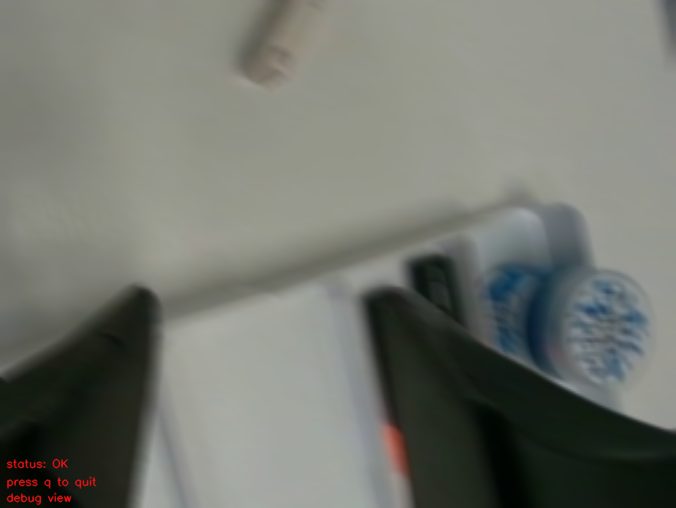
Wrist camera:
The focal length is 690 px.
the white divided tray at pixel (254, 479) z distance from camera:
35.7 centimeters
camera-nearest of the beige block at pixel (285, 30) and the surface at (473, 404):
the surface at (473, 404)
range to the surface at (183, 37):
33.6 centimeters
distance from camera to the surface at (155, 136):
33.1 centimeters
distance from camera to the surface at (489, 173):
42.8 centimeters
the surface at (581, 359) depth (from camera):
36.7 centimeters
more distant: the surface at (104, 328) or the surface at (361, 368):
the surface at (361, 368)
